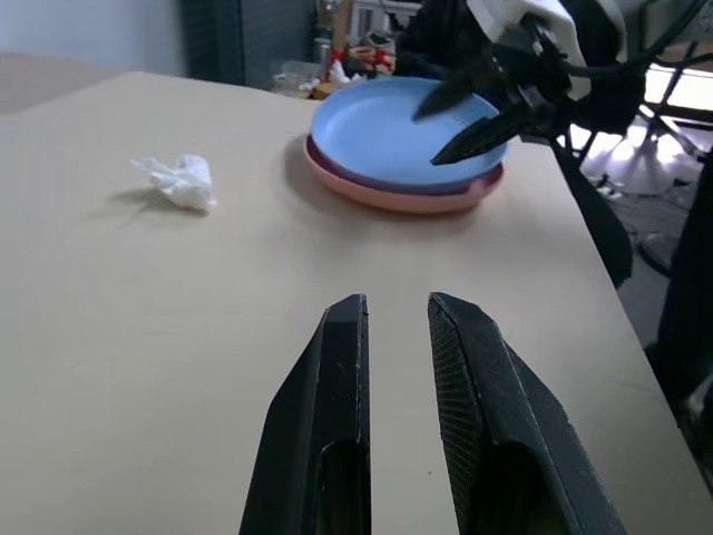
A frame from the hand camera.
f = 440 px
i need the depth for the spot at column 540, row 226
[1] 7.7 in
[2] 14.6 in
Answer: [2] 14.6 in
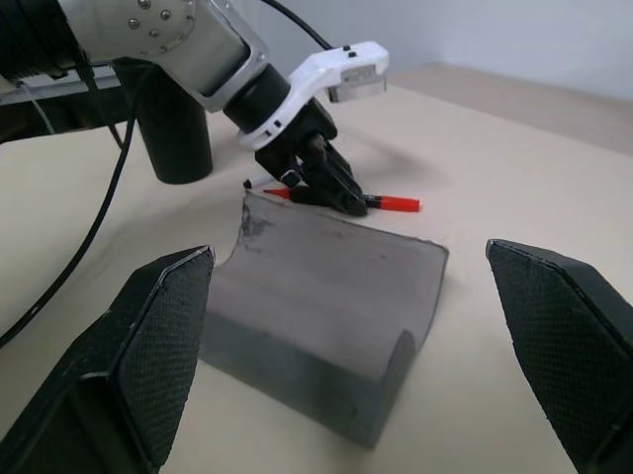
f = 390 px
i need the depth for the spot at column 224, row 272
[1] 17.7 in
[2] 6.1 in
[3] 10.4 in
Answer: [3] 10.4 in
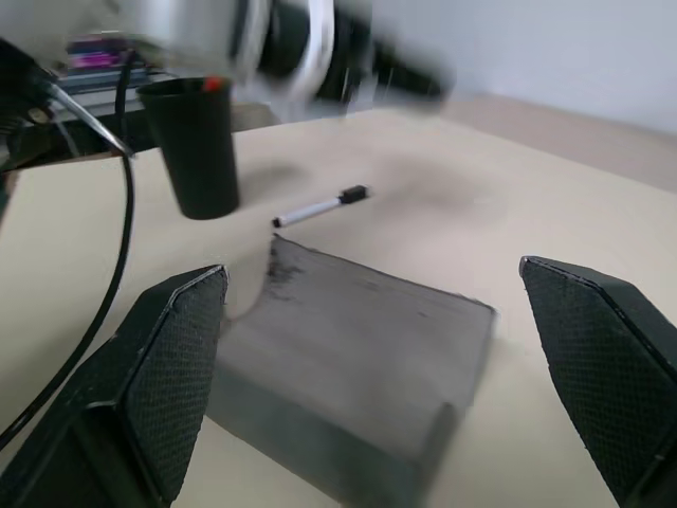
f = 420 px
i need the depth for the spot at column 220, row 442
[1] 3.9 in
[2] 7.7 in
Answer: [2] 7.7 in
